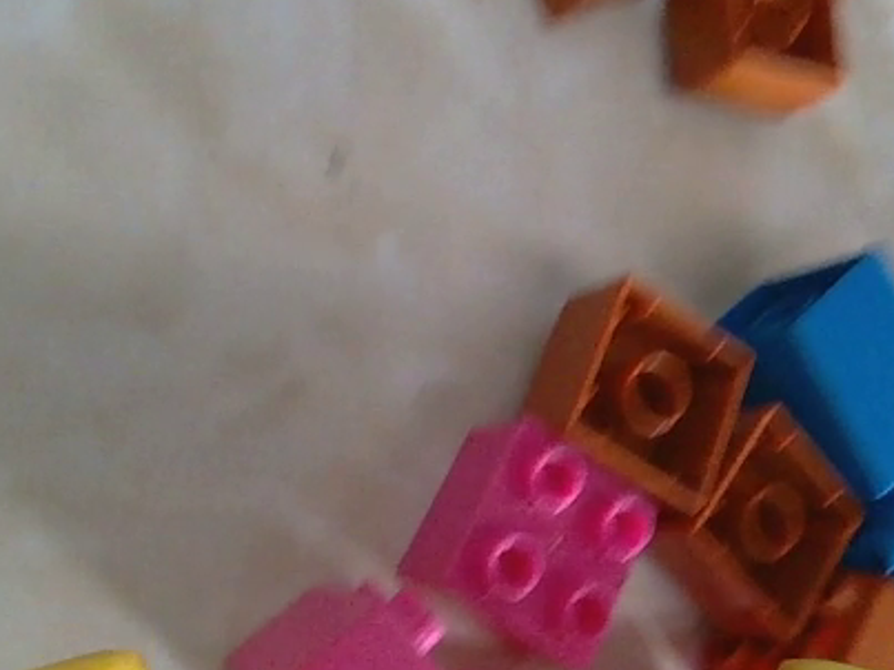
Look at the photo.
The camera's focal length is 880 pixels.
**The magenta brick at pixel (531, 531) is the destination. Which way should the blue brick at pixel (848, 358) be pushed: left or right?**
left

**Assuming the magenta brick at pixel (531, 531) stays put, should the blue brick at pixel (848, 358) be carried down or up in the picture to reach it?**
down

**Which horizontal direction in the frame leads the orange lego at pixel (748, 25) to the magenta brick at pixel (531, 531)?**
left

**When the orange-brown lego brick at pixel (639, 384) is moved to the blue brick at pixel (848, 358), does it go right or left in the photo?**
right

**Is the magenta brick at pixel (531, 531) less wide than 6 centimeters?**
yes

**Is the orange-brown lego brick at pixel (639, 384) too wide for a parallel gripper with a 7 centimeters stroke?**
no

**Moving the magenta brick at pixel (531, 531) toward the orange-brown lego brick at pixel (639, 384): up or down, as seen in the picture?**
up

